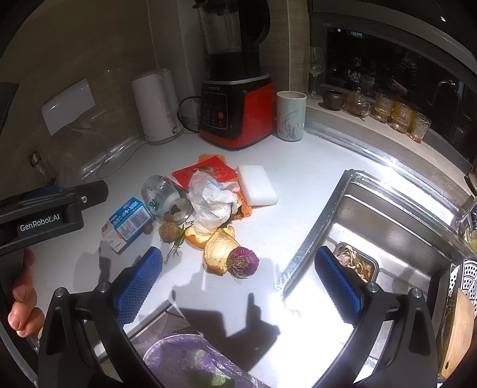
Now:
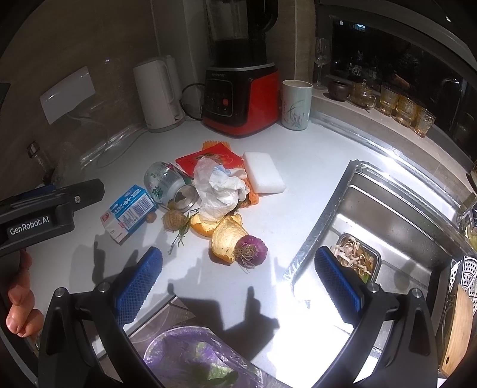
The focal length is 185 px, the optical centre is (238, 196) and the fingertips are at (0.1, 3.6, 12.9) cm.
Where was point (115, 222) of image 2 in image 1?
[113, 233]
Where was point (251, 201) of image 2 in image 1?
[243, 213]
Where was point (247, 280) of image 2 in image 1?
[239, 289]
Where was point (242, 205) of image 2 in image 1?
[235, 217]
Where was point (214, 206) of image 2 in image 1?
[207, 219]
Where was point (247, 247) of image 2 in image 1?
[239, 259]
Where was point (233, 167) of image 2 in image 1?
[227, 180]
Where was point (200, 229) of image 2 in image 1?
[194, 241]
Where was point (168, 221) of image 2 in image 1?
[164, 233]
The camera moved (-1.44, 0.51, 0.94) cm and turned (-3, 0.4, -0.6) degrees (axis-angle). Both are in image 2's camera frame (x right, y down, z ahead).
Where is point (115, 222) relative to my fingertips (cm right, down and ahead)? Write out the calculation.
Match in image 1: (113, 233)
Lens distortion: too large to triangulate
Depth: about 26.9 cm
Right of the camera: about -21.6 cm
Down from the camera: about 4.6 cm
From the fingertips = (right, down, depth) - fingertips = (-21.6, 4.6, 26.9) - (0.1, 3.6, 12.9) = (-21.7, 1.0, 14.0) cm
Is that point where the fingertips would close? no
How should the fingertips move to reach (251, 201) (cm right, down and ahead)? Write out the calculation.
Match in image 1: (243, 213)
Lens distortion: small
With the camera's turn undone = (243, 213) rotated by (3, -0.4, 0.6) degrees = (242, 203)
Shift in x = 242 - 251 = -9 px, too small to triangulate
Depth: about 32.0 cm
Right of the camera = (x - centre x) * depth / focal length = (251 - 238) * 32.0 / 185 = 2.2 cm
Down from the camera = (y - centre y) * depth / focal length = (201 - 196) * 32.0 / 185 = 0.9 cm
From the fingertips = (right, down, depth) - fingertips = (2.2, 0.9, 32.0) - (0.1, 3.6, 12.9) = (2.1, -2.7, 19.1) cm
Is that point where the fingertips would close? no
